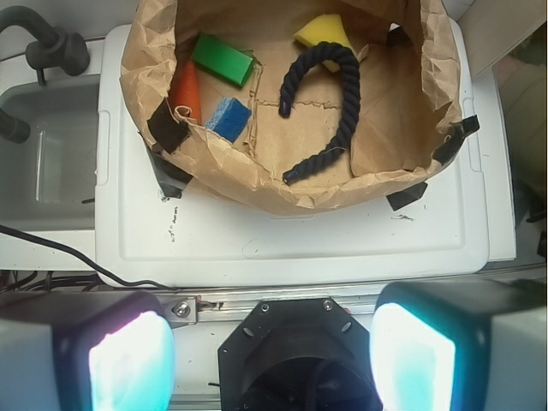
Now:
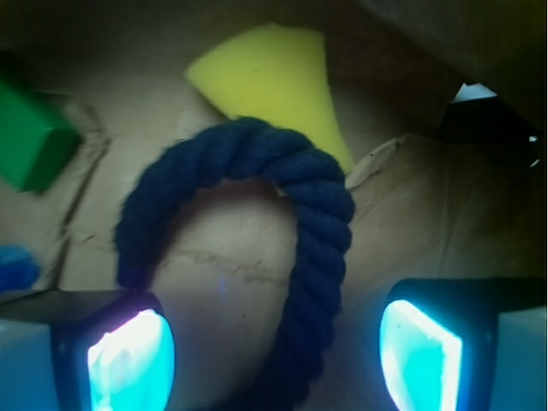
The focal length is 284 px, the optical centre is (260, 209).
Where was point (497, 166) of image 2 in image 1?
[408, 50]
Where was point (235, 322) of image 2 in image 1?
[323, 123]
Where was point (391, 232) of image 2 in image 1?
[375, 82]
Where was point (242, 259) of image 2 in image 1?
[321, 101]
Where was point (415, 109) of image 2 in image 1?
[375, 37]
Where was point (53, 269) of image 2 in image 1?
[254, 113]
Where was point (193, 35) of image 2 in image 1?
[291, 23]
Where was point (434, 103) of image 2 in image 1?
[382, 33]
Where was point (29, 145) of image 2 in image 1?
[243, 66]
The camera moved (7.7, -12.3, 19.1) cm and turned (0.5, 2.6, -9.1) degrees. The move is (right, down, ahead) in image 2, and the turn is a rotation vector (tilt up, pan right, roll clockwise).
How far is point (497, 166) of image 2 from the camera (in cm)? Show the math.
Same point in image 1: (408, 50)
Lens distortion: too large to triangulate
Depth ≈ 10.0 cm
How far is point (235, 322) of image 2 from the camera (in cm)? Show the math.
Same point in image 1: (323, 123)
Lens distortion: small
Corrected for the turn = (323, 123) rotated by (-0.5, -2.6, 9.1) degrees = (322, 136)
Parallax in y = 136 − 322 = -186 px
Pixels from centre = 136 − 209 = -73 px
Depth = (focal length × move down − pixels from centre × move ahead) / parallax = (284 × (-12.3) − (-73) × 19.1) / (-186) = (-3493.2 − (-1394.3)) / (-186) = -2098.9 / (-186) = 11.3 cm
